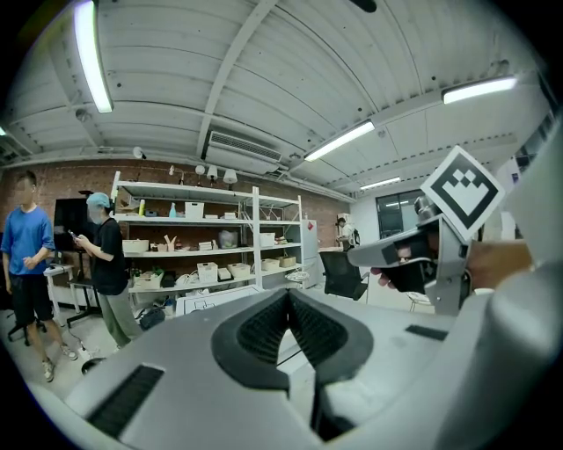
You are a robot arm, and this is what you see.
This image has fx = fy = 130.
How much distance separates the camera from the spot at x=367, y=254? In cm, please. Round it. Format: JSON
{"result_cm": 15}
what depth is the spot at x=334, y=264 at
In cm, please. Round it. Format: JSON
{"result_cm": 155}
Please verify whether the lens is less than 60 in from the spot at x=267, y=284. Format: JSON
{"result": false}
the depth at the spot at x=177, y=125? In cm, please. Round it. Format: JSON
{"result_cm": 144}
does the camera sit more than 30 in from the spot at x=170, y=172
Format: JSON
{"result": true}
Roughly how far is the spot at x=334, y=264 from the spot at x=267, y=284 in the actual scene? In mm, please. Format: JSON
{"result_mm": 1575}
